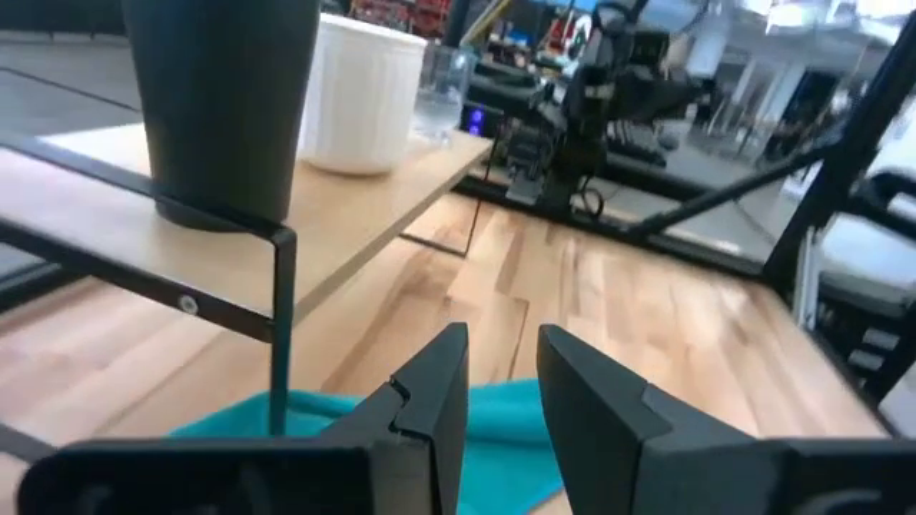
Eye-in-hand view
Query: How far must the end effector travel sideways and vertically to aim directly at the black cup @ <222, 99>? I need it in m. Use signs: + is left and down.
Result: +0.107, -0.054
Query: What's the depth of the black cup @ <222, 99> in this frame? I need it in m.
Result: 0.186
